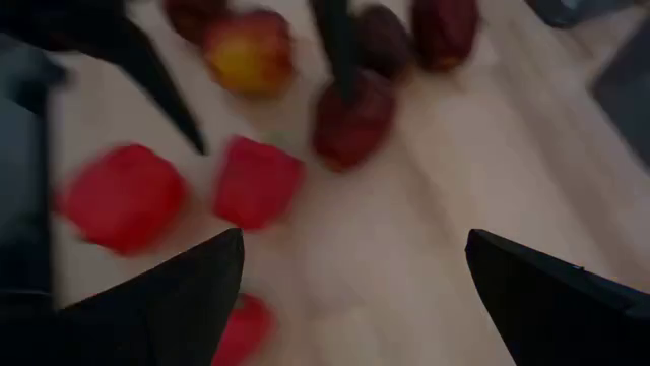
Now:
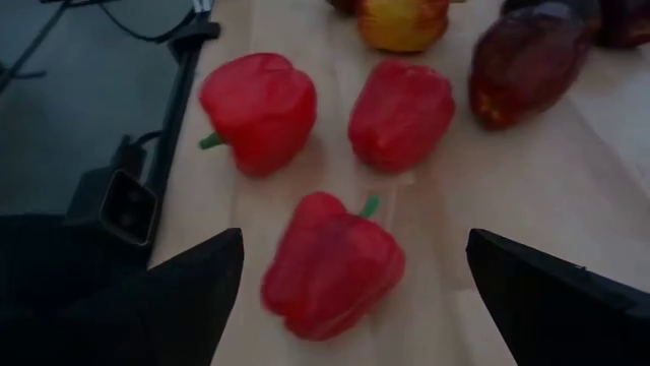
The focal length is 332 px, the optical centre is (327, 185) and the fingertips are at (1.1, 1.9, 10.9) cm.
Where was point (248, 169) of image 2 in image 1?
[131, 251]
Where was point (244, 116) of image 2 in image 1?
[114, 224]
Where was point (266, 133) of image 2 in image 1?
[139, 228]
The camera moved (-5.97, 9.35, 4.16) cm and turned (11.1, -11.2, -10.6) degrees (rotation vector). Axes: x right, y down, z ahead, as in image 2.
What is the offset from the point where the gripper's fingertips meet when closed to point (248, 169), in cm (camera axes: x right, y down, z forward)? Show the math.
In image 1: (131, 251)
Lens distortion: small
With the camera's turn undone = (131, 251) rotated by (-11.1, 11.2, 10.6) degrees = (190, 281)
Disparity in y = 281 - 169 = 112 px
Pixels from centre = 281 - 185 = 96 px
Depth = (focal length * move down - pixels from centre * move ahead) / disparity = (332 * 9.35 - 96 * 4.16) / 112 = (3104.2 - 399.36) / 112 = 2704.84 / 112 = 24.2 cm
Right of the camera = (x - centre x) * depth / focal length = (248 - 327) * 24.2 / 332 = -5.8 cm
Down from the camera = (y - centre y) * depth / focal length = (169 - 185) * 24.2 / 332 = -1.2 cm
From the fingertips = (right, down, depth) - fingertips = (-5.8, -1.2, 24.2) - (1.1, 1.9, 10.9) = (-6.9, -3.1, 13.3) cm
Between the fingers? no
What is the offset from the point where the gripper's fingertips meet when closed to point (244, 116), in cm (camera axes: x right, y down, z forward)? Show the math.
In image 1: (114, 224)
Lens distortion: small
With the camera's turn undone = (114, 224) rotated by (-11.1, 11.2, 10.6) degrees = (183, 252)
Disparity in y = 252 - 116 = 136 px
Pixels from centre = 252 - 185 = 67 px
Depth = (focal length * move down - pixels from centre * move ahead) / disparity = (332 * 9.35 - 67 * 4.16) / 136 = (3104.2 - 278.72) / 136 = 2825.48 / 136 = 20.8 cm
Right of the camera = (x - centre x) * depth / focal length = (244 - 327) * 20.8 / 332 = -5.2 cm
Down from the camera = (y - centre y) * depth / focal length = (116 - 185) * 20.8 / 332 = -4.3 cm
From the fingertips = (right, down, depth) - fingertips = (-5.2, -4.3, 20.8) - (1.1, 1.9, 10.9) = (-6.3, -6.2, 9.9) cm
Between the fingers? no
